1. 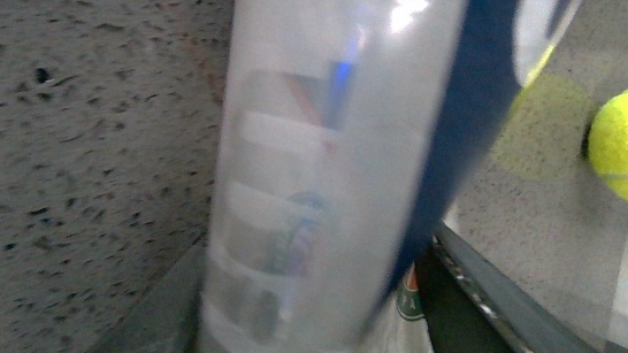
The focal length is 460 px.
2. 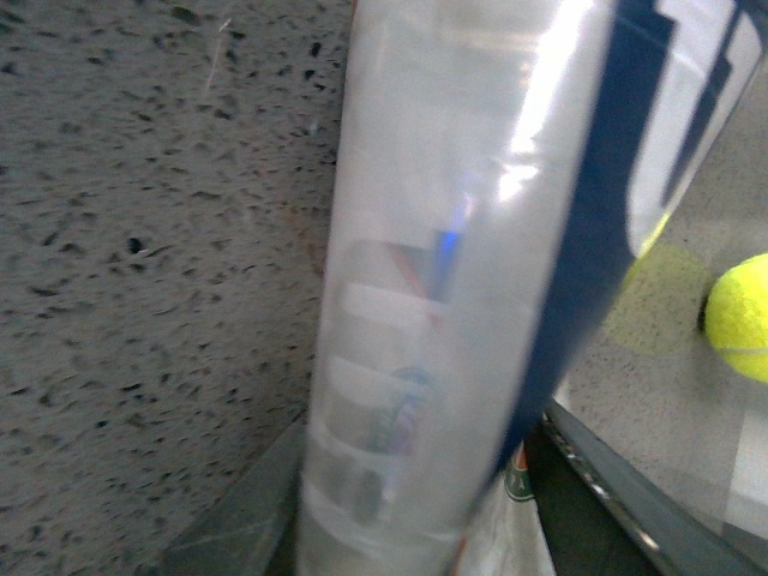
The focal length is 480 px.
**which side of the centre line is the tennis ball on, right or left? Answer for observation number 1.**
right

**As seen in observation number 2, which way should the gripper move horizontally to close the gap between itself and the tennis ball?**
right

